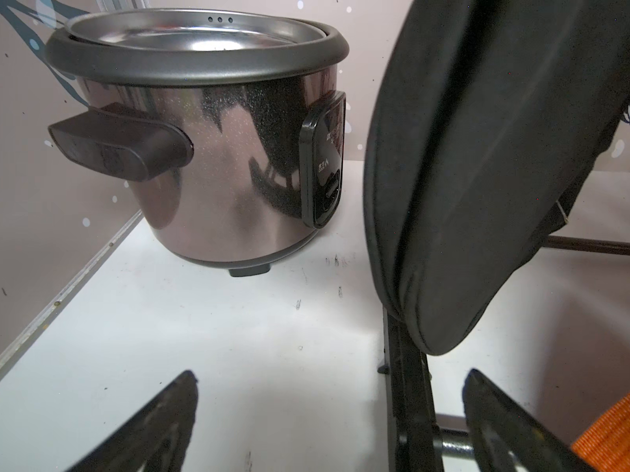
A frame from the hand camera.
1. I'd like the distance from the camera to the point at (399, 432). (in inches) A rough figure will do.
6 inches
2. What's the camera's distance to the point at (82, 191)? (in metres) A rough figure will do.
0.33 metres
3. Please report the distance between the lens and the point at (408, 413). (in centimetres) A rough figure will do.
16 centimetres
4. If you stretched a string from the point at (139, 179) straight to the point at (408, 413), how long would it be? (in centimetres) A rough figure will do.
20 centimetres
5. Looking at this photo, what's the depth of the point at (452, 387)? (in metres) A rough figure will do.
0.19 metres
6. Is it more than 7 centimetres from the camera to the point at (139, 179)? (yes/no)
yes
